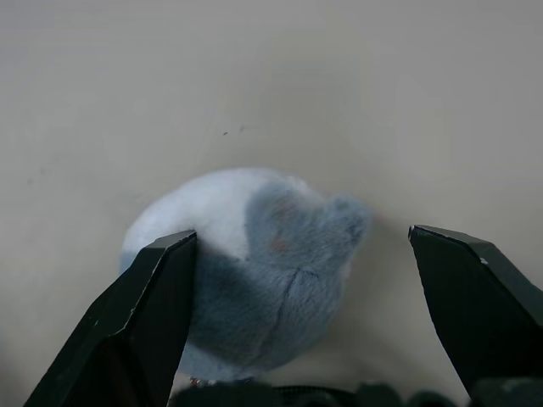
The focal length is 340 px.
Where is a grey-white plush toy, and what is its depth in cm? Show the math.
Pixel: (254, 297)
Edges: (193, 376), (269, 169)
Size in the image = √((269 − 193)² + (376 − 169)²) = 221 px
Real size ≈ 6.2 cm
Depth = focal length × real size ÷ size in the image = 340 × 6.2 ÷ 221 = 9.5 cm
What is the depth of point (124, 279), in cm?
6.8
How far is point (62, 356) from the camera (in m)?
0.056
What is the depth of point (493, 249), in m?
0.073
